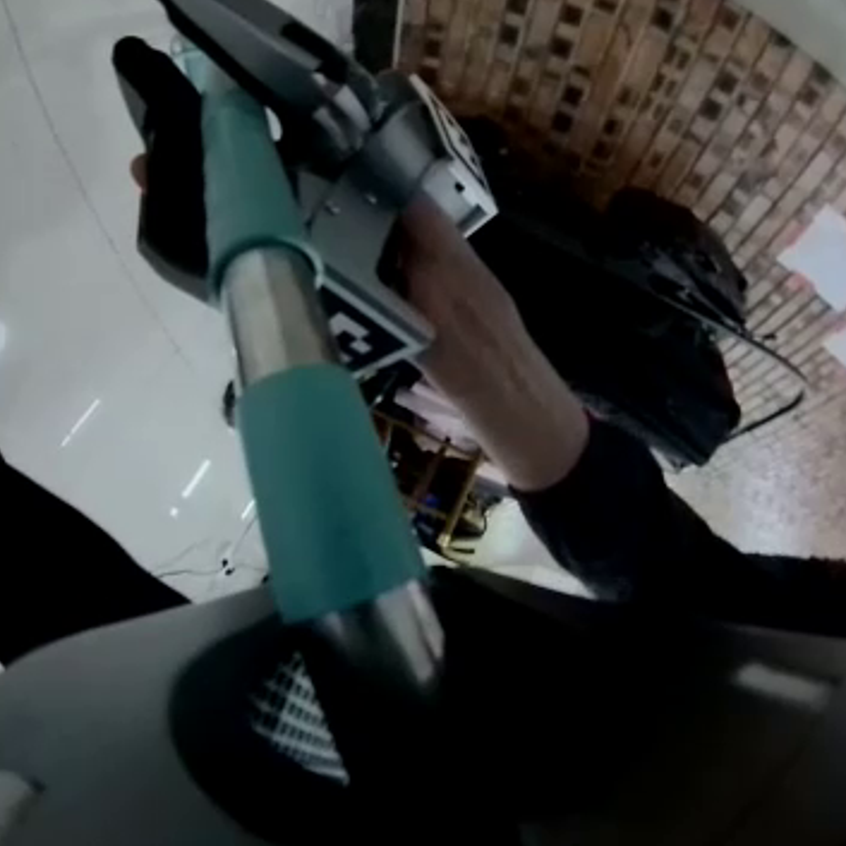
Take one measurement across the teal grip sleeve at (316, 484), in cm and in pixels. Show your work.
Physical size ≈ 6.0 cm
Edge pixels: (280, 375), (356, 602)
Apparent size = √((356 - 280)² + (602 - 375)²) = 239 px
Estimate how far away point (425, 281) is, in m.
0.167
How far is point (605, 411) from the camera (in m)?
0.683
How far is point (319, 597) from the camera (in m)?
0.078
